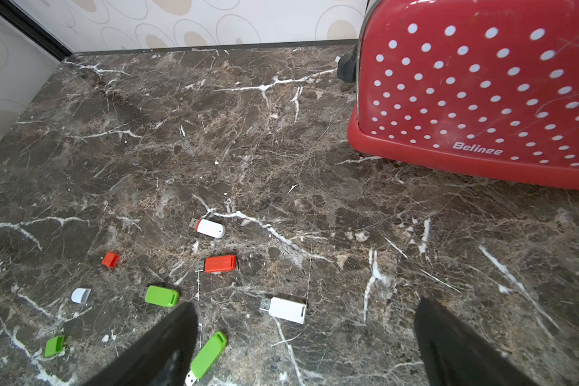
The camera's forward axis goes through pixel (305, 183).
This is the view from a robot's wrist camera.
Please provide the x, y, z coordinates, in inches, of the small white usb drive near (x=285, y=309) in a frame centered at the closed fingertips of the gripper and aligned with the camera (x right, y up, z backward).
[-1.0, -3.2, -6.3]
